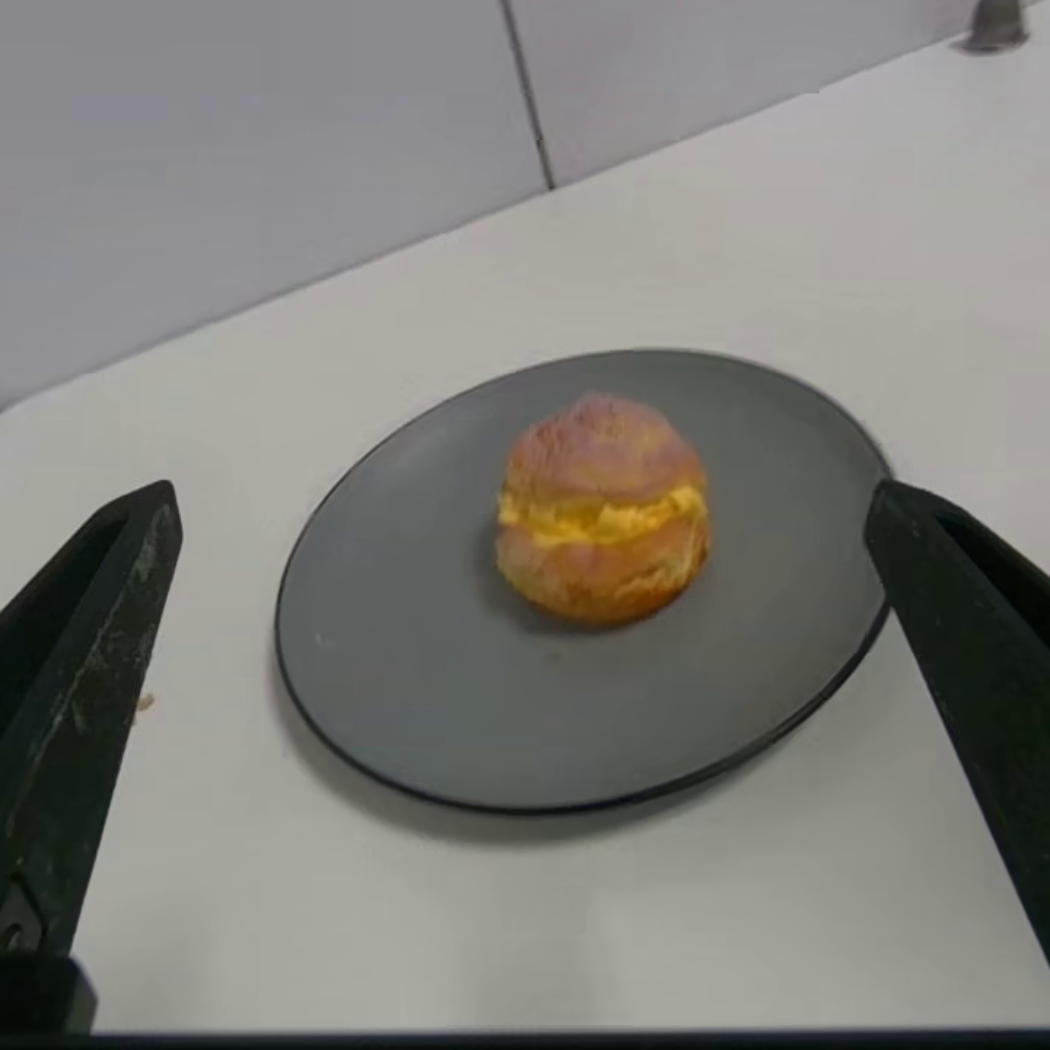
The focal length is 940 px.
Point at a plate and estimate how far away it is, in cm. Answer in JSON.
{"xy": [417, 687], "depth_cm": 32.4}
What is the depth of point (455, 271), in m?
0.557
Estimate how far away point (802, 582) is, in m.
0.304
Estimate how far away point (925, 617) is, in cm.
10.6
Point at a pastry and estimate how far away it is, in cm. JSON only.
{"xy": [603, 508], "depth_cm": 29.0}
